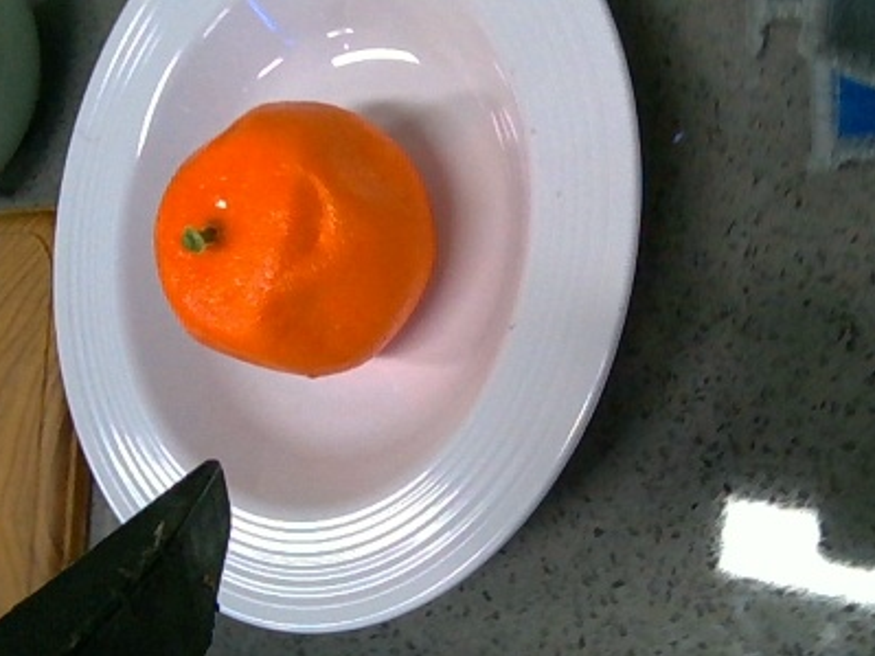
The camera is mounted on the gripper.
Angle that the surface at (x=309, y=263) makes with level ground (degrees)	45
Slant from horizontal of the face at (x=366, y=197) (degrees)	75
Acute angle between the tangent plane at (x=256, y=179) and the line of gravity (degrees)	78
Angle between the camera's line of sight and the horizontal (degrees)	53
